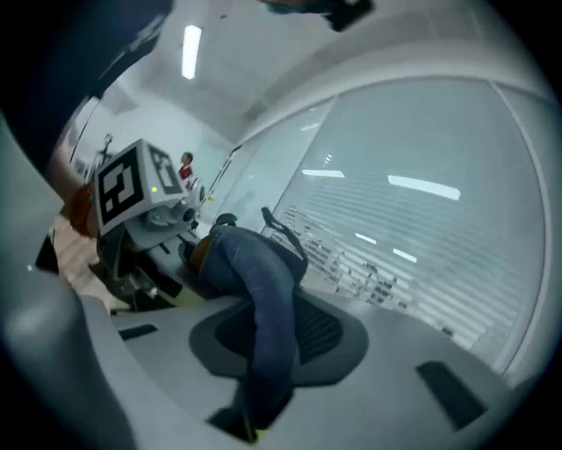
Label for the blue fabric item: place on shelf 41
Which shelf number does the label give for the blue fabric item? The label says it goes on shelf 41.
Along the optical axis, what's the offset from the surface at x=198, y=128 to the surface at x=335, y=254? About -2.07 m.
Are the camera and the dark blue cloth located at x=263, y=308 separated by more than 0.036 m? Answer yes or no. yes
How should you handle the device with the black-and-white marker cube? Gently, without knocking or covering the markers.
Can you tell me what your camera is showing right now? I see a bright indoor room with large glass panels, a dark blue fabric item in front of me, and a device carrying a cube with black-and-white markers.
